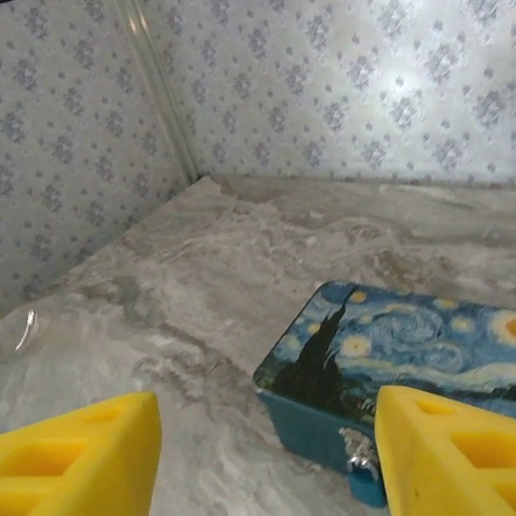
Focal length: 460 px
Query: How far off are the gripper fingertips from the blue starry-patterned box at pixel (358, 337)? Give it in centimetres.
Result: around 25.9 cm
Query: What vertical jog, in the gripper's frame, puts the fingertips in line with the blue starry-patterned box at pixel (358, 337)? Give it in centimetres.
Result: 14.0 cm down
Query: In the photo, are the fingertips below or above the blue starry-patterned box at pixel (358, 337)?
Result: below
